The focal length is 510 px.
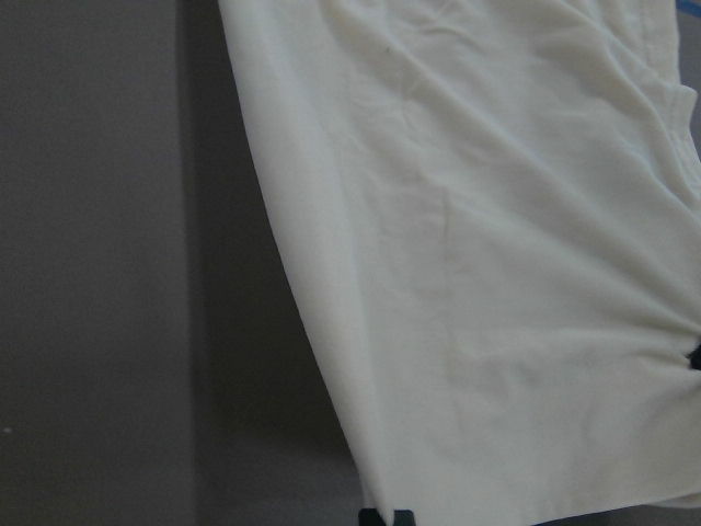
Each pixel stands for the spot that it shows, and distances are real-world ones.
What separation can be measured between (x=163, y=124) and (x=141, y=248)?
0.168ft

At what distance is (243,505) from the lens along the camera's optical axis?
19.8 cm

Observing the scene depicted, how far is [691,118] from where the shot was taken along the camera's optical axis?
1.089 ft

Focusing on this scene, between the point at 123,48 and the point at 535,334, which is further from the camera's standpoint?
the point at 535,334

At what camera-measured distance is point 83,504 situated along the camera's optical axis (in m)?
0.179

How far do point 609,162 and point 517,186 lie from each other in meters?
0.065

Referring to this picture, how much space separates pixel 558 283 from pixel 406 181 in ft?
0.294

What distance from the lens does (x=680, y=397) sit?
254 mm

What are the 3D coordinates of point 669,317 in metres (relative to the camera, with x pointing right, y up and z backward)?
(0.165, -0.027, -0.264)

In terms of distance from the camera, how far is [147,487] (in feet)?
0.612

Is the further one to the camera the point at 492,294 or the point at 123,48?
the point at 492,294

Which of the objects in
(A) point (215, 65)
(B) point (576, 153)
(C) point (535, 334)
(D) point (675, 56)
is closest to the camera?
(A) point (215, 65)

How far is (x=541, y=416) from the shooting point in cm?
23.0

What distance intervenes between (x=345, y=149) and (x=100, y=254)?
105mm

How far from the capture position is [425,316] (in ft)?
0.722

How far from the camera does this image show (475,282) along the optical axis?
23.1 cm

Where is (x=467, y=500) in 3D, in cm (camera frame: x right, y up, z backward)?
(4.7, -9.4, -20.4)

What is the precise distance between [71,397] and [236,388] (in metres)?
0.058

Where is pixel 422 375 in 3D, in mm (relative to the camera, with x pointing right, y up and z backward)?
(30, -45, -212)

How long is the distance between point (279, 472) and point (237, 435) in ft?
0.077

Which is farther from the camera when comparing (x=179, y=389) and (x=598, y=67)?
(x=598, y=67)

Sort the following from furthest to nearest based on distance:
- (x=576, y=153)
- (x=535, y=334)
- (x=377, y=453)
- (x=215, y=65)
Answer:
(x=576, y=153) > (x=535, y=334) > (x=215, y=65) > (x=377, y=453)

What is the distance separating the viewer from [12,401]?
17.5cm
